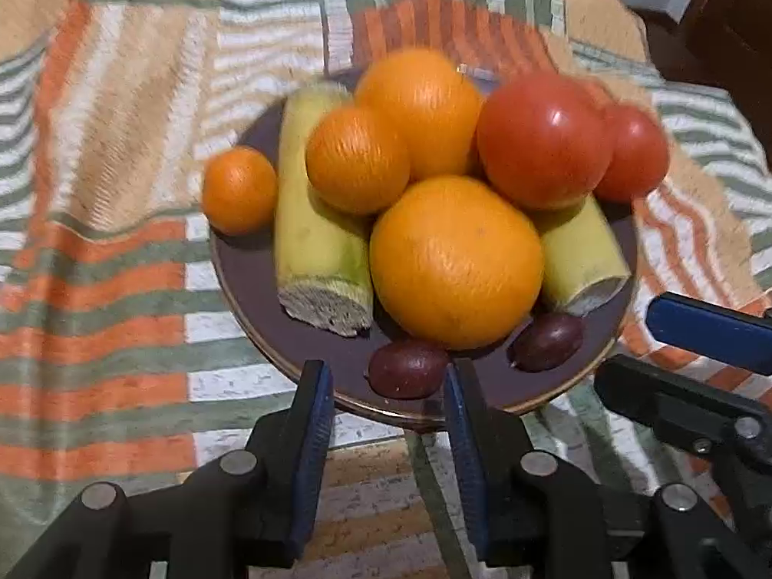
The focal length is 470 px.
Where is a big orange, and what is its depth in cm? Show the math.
Location: (456, 259)
Edges: (385, 212), (524, 317)
Size in the image = sqrt((524 - 385)**2 + (317 - 212)**2) = 174 px
Physical size ~ 6.0 cm
Distance = focal length * physical size / size in the image = 470 * 6.0 / 174 = 16.2 cm
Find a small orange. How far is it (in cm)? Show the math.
Location: (238, 180)
Edges: (237, 234), (242, 146)
Size in the image = sqrt((242 - 237)**2 + (234 - 146)**2) = 88 px
Physical size ~ 3.4 cm
Distance = focal length * physical size / size in the image = 470 * 3.4 / 88 = 18.2 cm
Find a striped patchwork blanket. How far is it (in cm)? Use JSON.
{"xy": [4, 325], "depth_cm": 15.2}
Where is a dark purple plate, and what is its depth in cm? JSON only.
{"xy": [289, 342], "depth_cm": 16.7}
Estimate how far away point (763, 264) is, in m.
0.223
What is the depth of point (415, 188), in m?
0.165
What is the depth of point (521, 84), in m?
0.152
